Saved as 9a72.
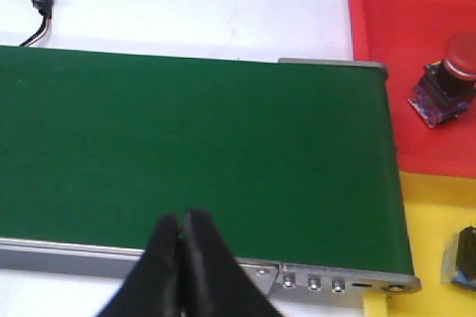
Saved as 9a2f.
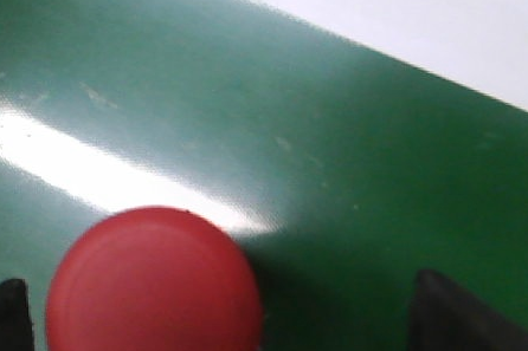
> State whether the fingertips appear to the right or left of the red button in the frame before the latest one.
left
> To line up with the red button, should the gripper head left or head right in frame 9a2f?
left
